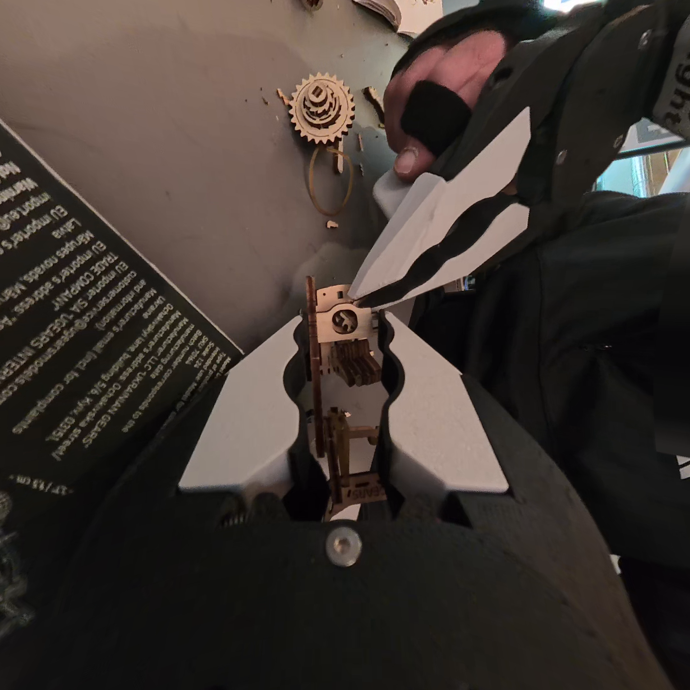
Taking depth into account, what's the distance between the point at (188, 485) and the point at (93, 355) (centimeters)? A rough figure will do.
around 4 cm

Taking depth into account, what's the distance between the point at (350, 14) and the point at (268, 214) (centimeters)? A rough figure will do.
around 17 cm

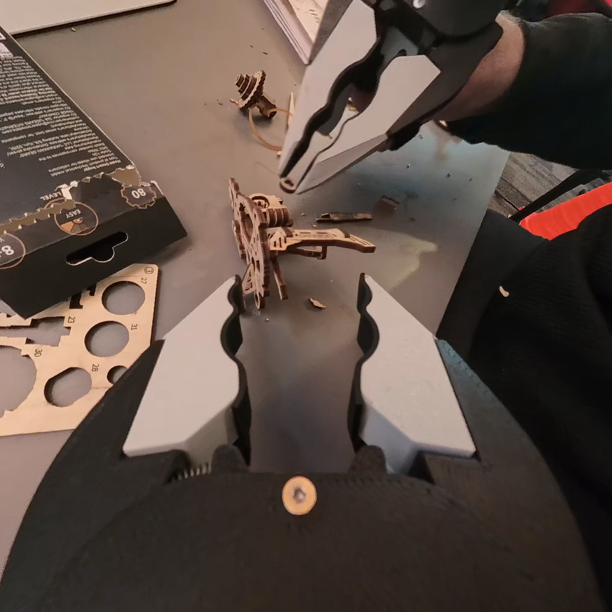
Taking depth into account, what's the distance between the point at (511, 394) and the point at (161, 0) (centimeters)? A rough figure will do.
around 46 cm

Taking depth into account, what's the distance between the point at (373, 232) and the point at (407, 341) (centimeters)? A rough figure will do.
around 17 cm

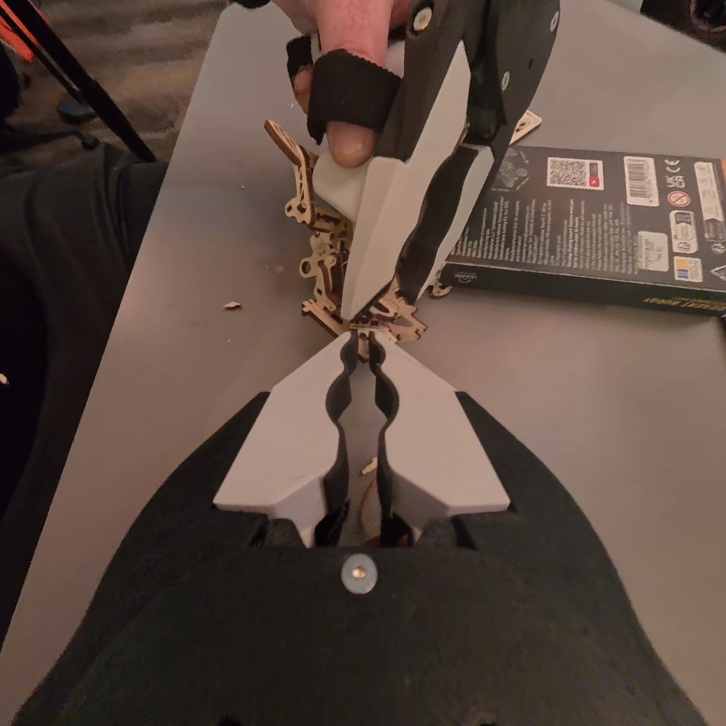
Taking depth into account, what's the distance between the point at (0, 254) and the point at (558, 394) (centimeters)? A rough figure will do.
around 41 cm

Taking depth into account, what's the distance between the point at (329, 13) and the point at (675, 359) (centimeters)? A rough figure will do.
around 23 cm

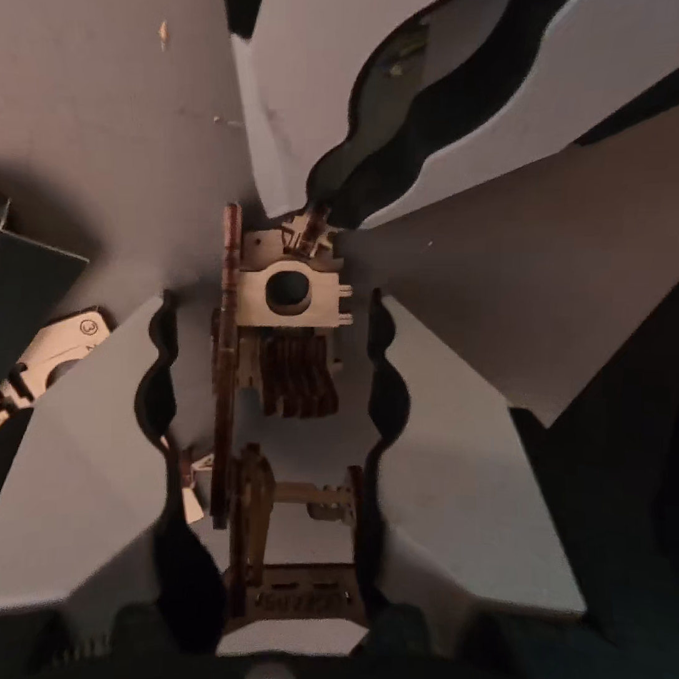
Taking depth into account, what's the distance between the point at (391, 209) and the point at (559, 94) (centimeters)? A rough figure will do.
around 4 cm

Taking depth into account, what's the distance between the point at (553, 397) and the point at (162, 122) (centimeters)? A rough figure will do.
around 17 cm

